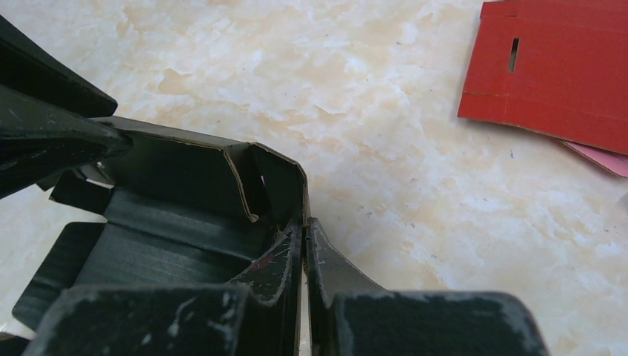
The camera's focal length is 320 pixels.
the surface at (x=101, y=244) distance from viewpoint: 209 mm
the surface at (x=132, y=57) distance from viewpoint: 312 mm
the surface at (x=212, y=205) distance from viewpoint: 185 mm
